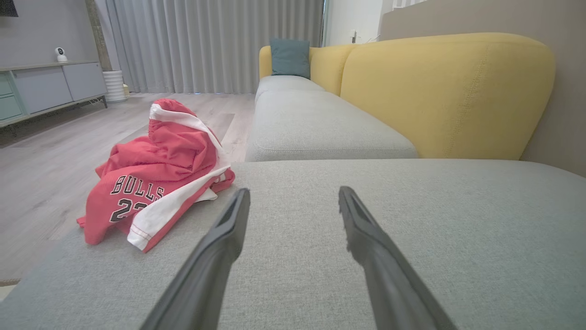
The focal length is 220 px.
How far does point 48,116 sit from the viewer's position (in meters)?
2.116

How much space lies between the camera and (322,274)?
23.7 cm

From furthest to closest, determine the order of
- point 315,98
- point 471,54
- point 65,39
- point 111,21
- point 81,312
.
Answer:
point 111,21
point 65,39
point 315,98
point 471,54
point 81,312

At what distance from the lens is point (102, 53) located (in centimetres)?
258.3

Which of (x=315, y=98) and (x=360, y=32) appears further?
(x=360, y=32)

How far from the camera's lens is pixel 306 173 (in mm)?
437

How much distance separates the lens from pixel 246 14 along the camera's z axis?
3112 millimetres

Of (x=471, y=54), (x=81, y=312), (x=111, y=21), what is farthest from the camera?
(x=111, y=21)

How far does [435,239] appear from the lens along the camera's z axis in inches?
11.01

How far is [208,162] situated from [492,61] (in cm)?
75.3

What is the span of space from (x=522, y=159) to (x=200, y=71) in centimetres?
374.0

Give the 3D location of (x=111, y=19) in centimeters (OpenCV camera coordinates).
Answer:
(-246.7, -211.4, 289.1)

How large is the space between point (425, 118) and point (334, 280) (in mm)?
722

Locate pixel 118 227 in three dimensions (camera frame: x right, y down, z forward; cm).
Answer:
(-23.5, 7.1, 29.4)

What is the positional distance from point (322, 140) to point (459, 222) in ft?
1.487

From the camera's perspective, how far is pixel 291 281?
23.1 centimetres

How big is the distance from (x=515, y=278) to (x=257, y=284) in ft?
0.930

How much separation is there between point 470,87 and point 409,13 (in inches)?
41.24

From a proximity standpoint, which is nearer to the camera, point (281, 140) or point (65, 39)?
point (281, 140)

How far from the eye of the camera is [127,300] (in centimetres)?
20.9

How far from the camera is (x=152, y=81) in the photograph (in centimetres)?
334.1

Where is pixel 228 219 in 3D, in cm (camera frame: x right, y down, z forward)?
(-2.5, 1.7, 8.6)

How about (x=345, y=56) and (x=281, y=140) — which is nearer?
(x=281, y=140)
